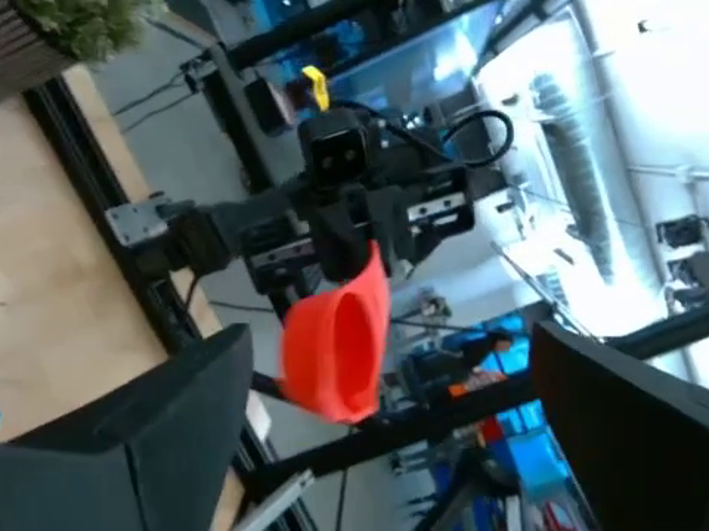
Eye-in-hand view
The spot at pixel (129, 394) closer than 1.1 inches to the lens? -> Nope
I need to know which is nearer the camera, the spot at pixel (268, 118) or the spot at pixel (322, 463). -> spot at pixel (322, 463)
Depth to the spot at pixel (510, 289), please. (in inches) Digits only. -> 191.6
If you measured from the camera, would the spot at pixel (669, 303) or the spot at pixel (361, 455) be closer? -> spot at pixel (361, 455)
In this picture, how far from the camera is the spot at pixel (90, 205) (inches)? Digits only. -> 24.0
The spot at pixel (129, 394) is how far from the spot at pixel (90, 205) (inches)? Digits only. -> 24.7
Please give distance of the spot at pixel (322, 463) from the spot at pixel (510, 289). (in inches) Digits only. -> 176.8
